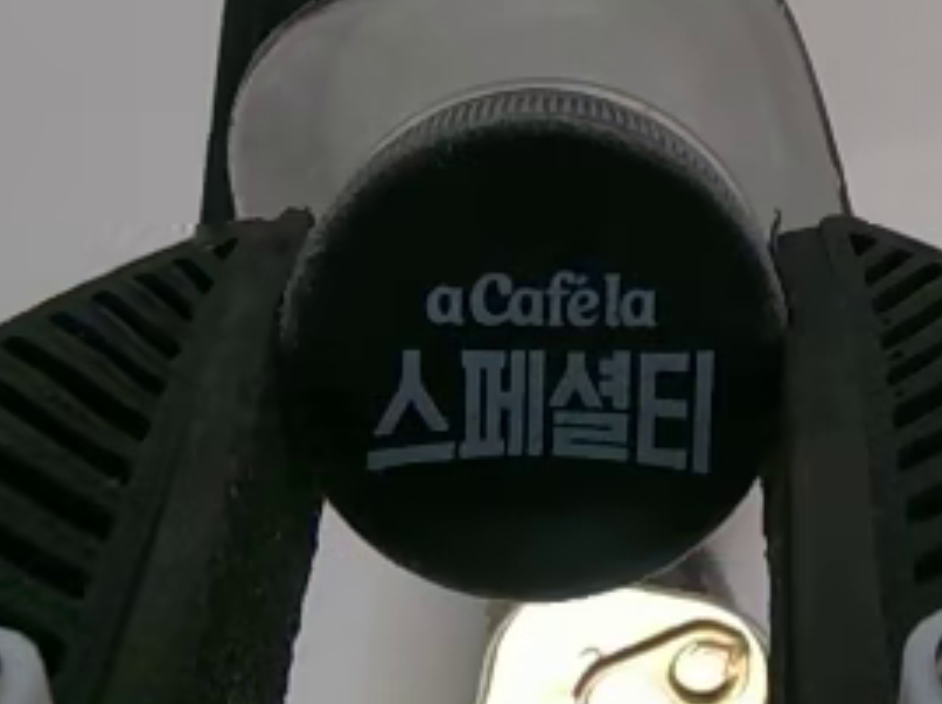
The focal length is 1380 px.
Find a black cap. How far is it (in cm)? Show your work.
Position in the image: (530, 327)
Edge pixels: (285, 343), (779, 343)
Size in pixels = 779 - 285 = 494 px
True size ~ 3.7 cm
Distance from the camera = focal length * true size / size in pixels = 1380 * 3.7 / 494 = 10.3 cm
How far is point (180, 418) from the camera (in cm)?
9.2
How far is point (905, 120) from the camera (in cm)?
30.3
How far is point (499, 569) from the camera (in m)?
0.10
